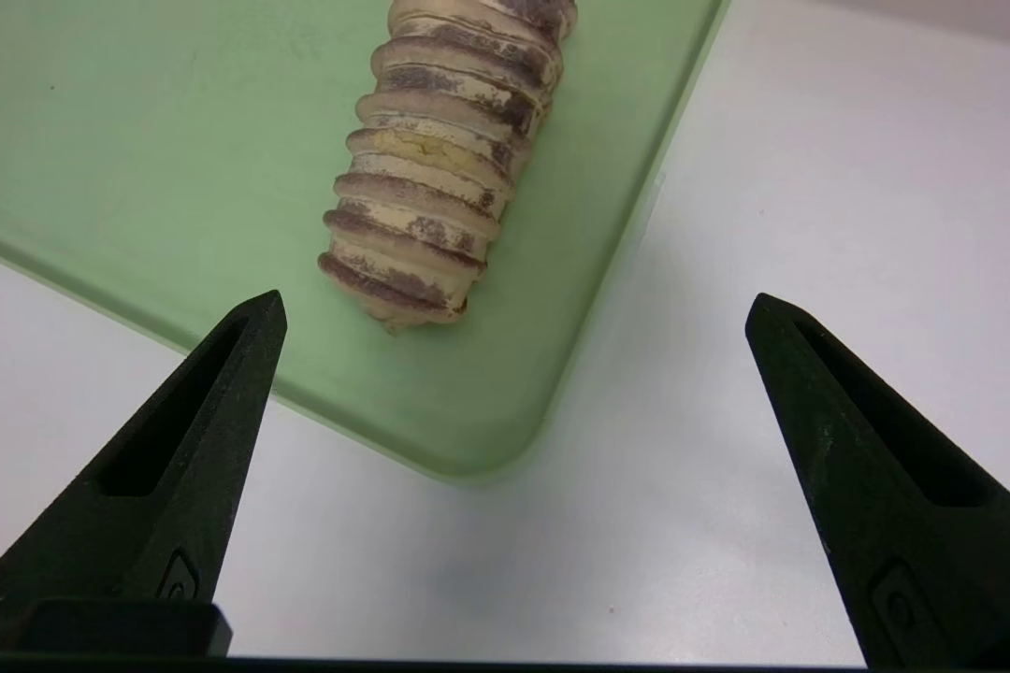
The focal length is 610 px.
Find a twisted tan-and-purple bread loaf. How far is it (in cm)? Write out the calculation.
Pixel: (467, 64)
Edge pixels: (363, 124), (517, 178)
Apparent size = √((517 − 363)² + (178 − 124)²) = 163 px
Real size ≈ 6.0 cm
Distance from the camera = focal length × real size ÷ apparent size = 610 × 6.0 ÷ 163 = 22.5 cm
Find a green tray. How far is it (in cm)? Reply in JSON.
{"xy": [105, 134], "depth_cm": 28.9}
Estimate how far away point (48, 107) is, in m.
0.30
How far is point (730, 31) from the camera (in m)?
0.24
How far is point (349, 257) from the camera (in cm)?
21.8
